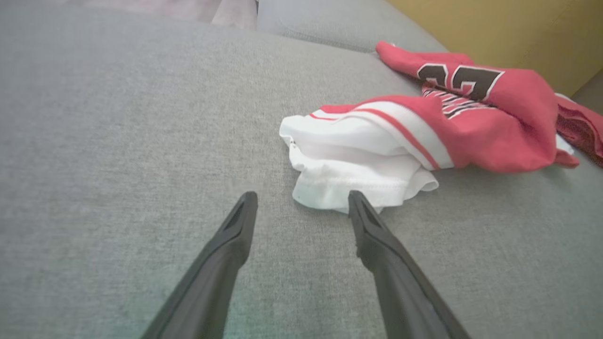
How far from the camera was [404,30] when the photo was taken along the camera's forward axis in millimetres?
621

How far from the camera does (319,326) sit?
0.106 meters

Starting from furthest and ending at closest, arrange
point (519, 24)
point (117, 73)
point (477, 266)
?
point (519, 24), point (117, 73), point (477, 266)

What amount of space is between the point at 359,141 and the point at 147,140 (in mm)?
132

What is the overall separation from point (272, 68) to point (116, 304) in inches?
8.77

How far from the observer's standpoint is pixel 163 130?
148 millimetres

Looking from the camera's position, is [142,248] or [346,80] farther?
[346,80]

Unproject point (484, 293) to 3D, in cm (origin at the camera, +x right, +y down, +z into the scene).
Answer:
(11.1, 6.9, 13.5)

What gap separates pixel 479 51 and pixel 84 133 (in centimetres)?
90.0

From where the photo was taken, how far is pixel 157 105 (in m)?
0.161

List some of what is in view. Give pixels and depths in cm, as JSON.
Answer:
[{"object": "garment", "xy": [353, 165], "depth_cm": 14.3}]

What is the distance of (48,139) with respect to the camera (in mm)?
126

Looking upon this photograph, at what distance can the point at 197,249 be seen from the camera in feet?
0.365

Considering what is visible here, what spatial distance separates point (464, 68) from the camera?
8.82 inches

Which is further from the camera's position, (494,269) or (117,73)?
(117,73)

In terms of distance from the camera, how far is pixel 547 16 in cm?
49.8

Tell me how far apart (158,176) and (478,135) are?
0.647 ft

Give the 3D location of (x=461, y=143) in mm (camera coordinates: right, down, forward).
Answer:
(101, -23, 143)
